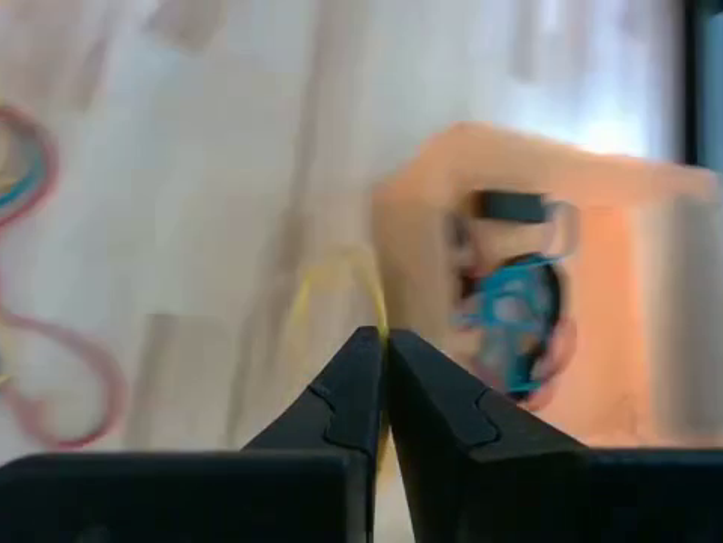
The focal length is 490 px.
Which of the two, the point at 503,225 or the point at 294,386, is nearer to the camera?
the point at 294,386

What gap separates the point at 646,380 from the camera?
1.239 feet

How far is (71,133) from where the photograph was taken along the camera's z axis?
8.07 inches

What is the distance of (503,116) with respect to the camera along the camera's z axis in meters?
0.34

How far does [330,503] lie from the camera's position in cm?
3.5

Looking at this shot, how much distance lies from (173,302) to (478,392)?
0.574 ft

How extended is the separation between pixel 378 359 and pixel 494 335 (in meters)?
0.23

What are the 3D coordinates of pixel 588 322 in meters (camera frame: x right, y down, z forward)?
(0.160, 0.036, 0.353)

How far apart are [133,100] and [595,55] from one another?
35.4 centimetres

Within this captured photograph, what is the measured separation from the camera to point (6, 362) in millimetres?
184

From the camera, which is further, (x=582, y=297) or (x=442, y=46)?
(x=582, y=297)

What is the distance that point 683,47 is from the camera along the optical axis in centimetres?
46.5

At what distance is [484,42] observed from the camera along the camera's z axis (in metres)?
0.34

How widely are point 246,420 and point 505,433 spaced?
0.18m

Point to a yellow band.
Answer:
(347,294)

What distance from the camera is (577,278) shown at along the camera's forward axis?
1.161ft

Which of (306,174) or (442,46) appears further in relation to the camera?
(442,46)

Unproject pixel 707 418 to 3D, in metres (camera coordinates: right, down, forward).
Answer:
(0.242, 0.103, 0.350)
